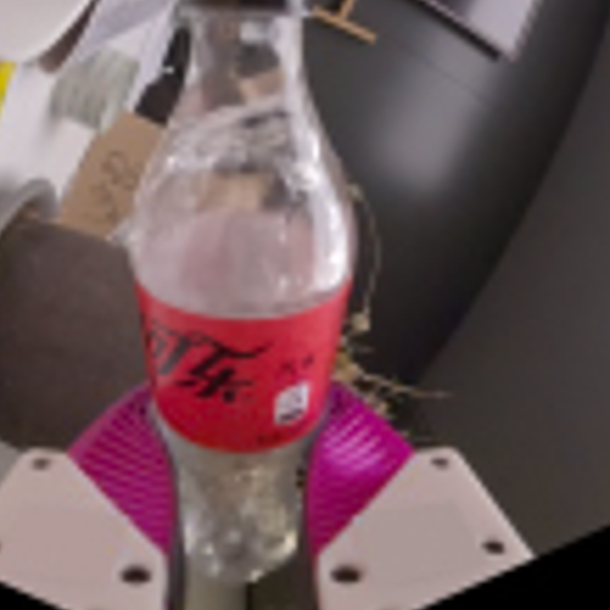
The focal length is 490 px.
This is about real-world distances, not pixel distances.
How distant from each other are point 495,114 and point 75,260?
8.494ft

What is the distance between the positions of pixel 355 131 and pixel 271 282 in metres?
2.424

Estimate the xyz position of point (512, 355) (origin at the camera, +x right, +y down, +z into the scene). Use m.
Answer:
(1.150, 0.329, 2.552)

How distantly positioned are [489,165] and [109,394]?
2.635 meters

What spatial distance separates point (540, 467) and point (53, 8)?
2578mm

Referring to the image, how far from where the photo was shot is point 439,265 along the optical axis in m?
2.778

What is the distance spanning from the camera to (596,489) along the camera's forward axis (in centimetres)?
180.2

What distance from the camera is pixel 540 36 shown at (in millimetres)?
2233

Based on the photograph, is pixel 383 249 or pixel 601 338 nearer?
pixel 601 338

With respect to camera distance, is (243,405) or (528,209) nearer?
(243,405)

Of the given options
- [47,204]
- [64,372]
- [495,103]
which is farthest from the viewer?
[495,103]

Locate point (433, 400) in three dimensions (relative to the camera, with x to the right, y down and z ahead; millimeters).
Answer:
(808, 623, 2975)

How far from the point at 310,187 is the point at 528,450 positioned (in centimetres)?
259.0

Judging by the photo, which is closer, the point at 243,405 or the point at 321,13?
the point at 243,405

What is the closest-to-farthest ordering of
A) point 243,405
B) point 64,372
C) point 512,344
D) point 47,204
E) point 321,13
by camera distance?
point 243,405, point 64,372, point 47,204, point 321,13, point 512,344

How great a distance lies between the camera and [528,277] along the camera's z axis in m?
2.598

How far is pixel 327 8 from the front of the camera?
2.023 meters

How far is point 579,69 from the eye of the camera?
2365mm

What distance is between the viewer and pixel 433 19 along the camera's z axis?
2120 mm

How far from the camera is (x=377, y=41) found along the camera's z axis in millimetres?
2138

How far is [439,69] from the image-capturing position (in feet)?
7.375

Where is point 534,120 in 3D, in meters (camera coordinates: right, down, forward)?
(1.362, -0.976, 2.460)

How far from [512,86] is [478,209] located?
72.4cm
